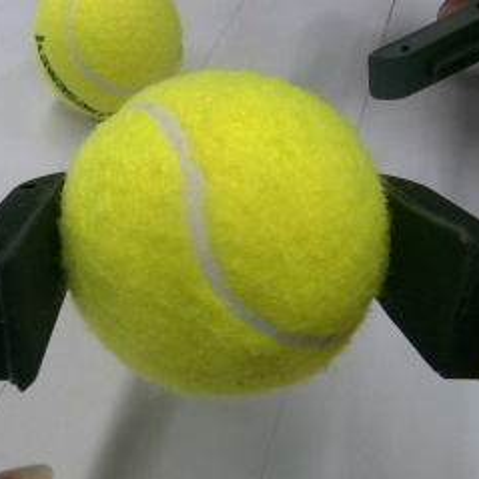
Question: How far does the camera sit from the tennis ball near (225, 223), in centimeters?
Answer: Around 5.9 cm.

Question: need width of the tennis ball near (225, 223)
Measure in centimeters.
Answer: Around 5.4 cm.

